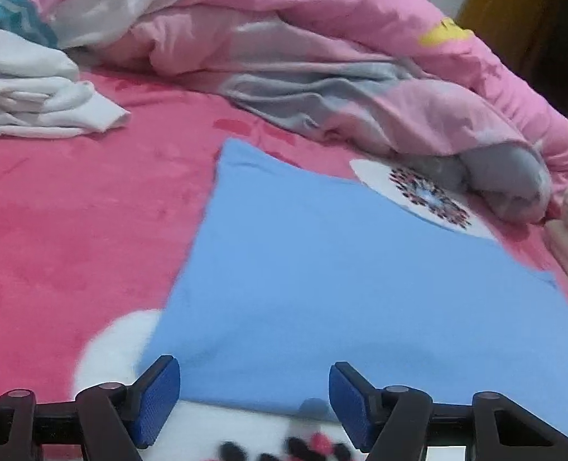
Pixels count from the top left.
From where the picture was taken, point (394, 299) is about 0.269 metres away.
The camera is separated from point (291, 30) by 0.483 metres.
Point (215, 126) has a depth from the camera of 0.436 metres.
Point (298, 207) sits 0.322 metres from the camera.
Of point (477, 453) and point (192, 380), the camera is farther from point (192, 380).
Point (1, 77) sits 0.244 metres from the camera.
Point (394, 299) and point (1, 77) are 0.324 metres apart.
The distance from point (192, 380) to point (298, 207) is 0.192 metres.
